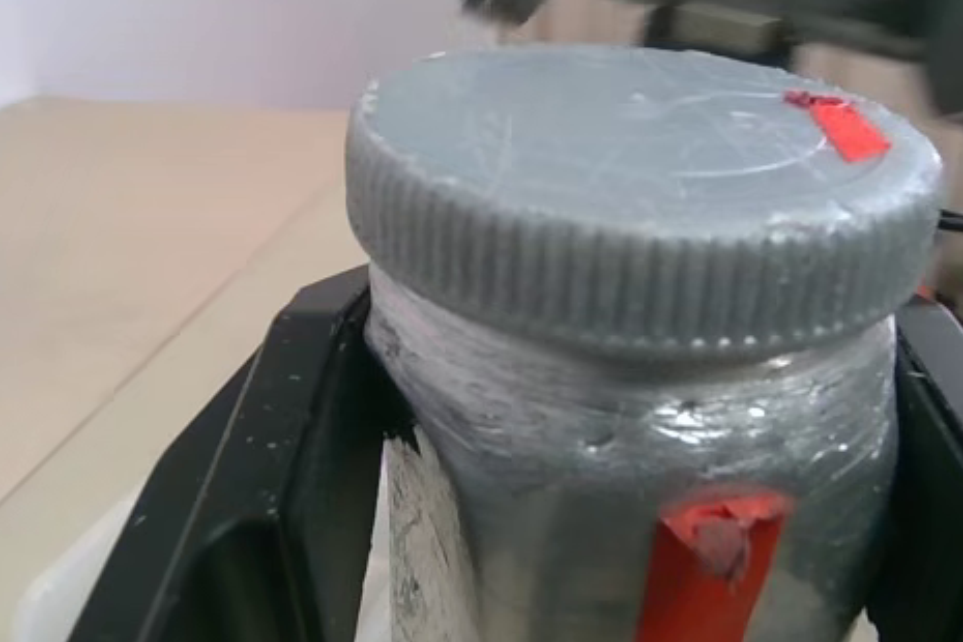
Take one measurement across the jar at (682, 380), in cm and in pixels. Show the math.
Physical span ≈ 4.1 cm
Edges: (392, 378), (892, 382)
Span in pixels = √((892 - 392)² + (382 - 378)²) = 500 px
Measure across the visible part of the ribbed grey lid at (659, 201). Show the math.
Physical span ≈ 4.6 cm
Edges: (347, 178), (935, 222)
Span in pixels = √((935 - 347)² + (222 - 178)²) = 590 px
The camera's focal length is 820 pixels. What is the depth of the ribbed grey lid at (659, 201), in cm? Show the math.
Depth = focal length · physical span / span in pixels = 820 · 4.6 / 590 = 6.4 cm
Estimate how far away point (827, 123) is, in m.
0.072
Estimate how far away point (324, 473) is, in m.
0.067
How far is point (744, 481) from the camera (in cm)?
6.1
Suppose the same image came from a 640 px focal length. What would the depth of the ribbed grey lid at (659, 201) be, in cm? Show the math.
Depth = focal length · physical span / span in pixels = 640 · 4.6 / 590 = 5.0 cm
